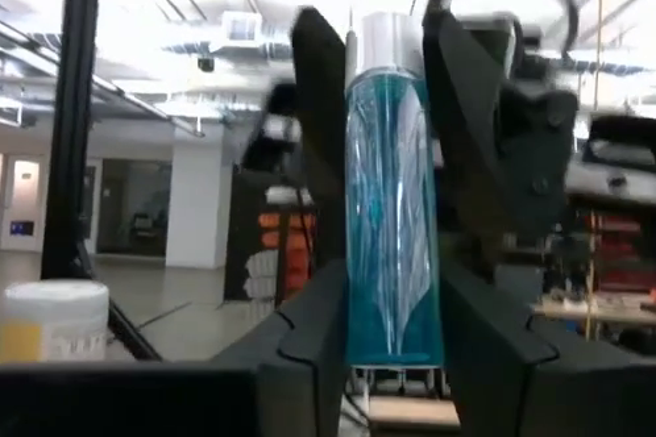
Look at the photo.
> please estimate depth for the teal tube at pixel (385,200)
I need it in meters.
approx. 0.095 m
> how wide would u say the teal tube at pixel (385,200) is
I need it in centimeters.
approx. 2.0 cm
